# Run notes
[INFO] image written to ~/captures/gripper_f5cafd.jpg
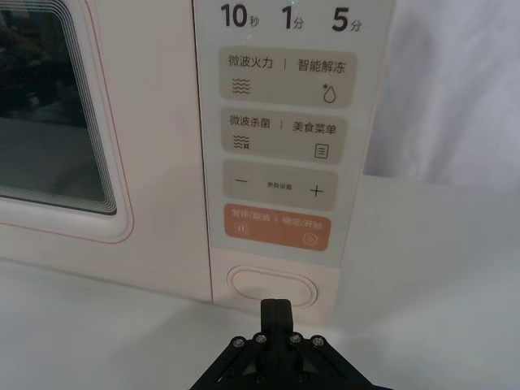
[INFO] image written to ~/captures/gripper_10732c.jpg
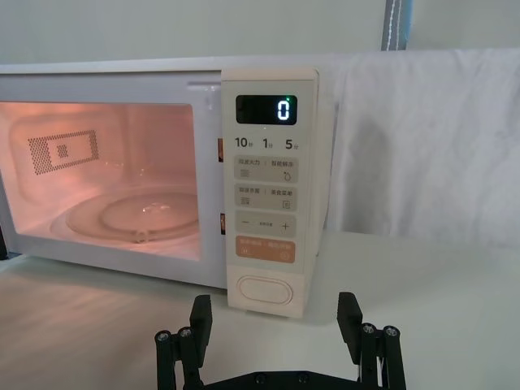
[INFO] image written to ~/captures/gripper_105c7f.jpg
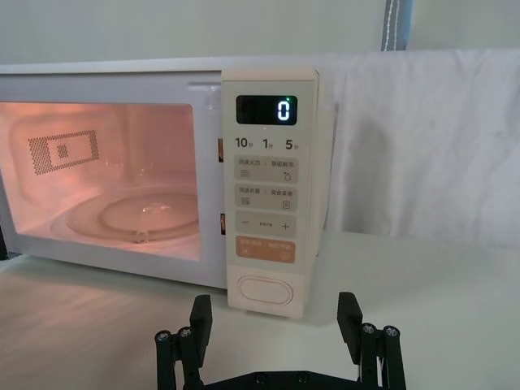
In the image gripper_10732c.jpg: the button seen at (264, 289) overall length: 5.6 cm
